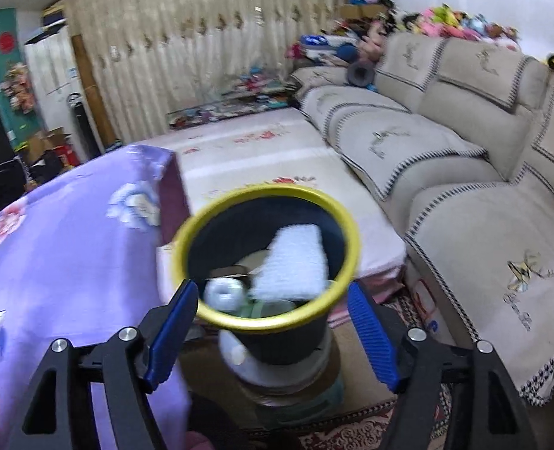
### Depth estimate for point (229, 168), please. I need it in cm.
144.8

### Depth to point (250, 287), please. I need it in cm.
31.6

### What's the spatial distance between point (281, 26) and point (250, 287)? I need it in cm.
274.2

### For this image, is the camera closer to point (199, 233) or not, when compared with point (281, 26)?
Yes

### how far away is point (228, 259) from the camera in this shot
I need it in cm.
40.4

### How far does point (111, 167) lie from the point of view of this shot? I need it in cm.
40.6

